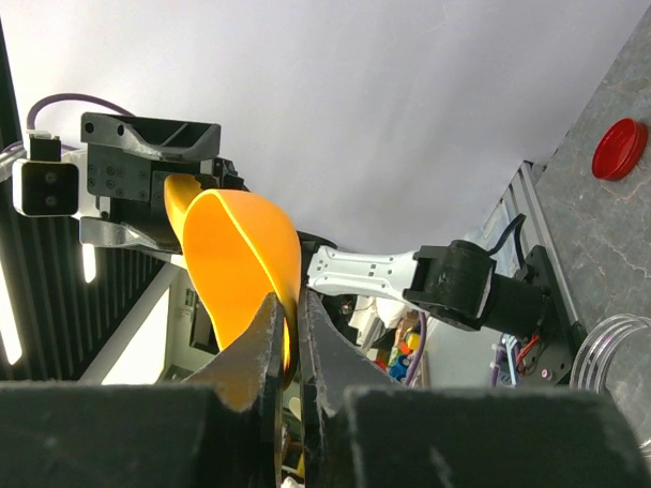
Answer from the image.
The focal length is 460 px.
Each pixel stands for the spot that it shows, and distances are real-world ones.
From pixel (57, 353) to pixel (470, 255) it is 3.779 m.
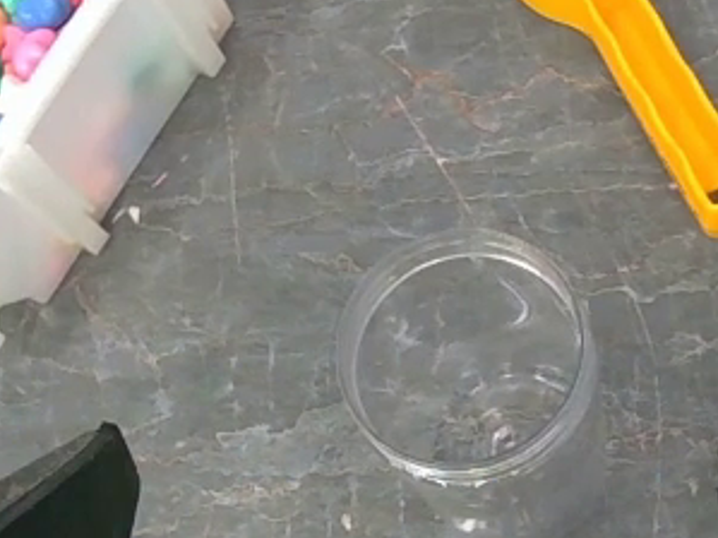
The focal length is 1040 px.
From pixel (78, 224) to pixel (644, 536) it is 0.237 m.
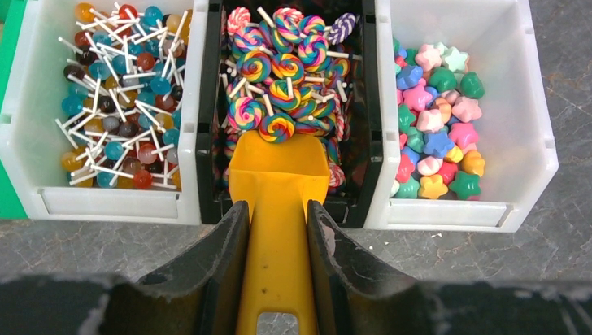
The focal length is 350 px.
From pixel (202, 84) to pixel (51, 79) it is 0.113 m.
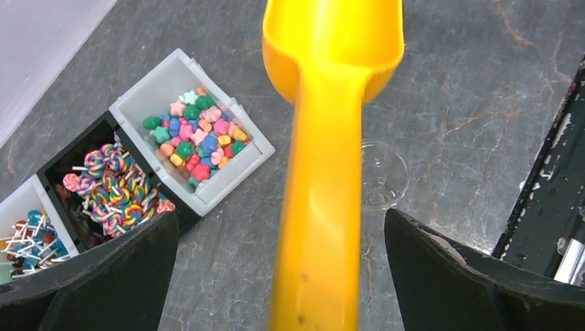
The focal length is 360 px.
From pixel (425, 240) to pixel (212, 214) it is 0.378 m.
